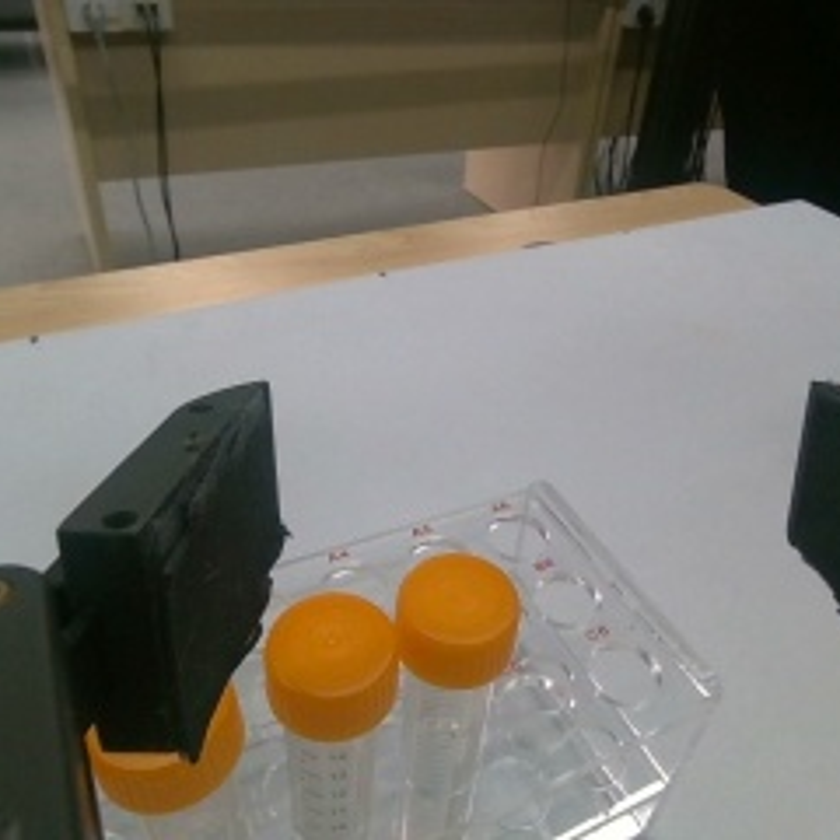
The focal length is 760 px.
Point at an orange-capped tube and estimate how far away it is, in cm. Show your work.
Pixel: (330, 638)
Opposite edges: (278, 715), (386, 715)
Size in pixels = 386 - 278 = 108 px
True size ≈ 1.6 cm
Distance = focal length · true size / size in pixels = 760 · 1.6 / 108 = 11.3 cm
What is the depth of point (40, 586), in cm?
6.5
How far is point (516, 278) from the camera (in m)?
0.492
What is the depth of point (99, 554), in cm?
6.6
